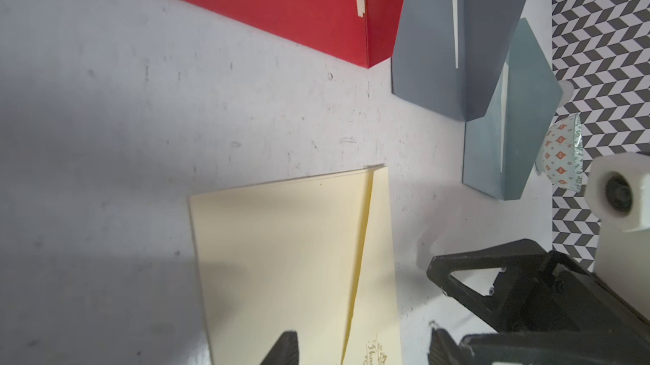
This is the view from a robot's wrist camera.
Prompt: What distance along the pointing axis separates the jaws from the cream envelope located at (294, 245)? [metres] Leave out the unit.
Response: 0.041

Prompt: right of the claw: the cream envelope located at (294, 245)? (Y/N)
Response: N.

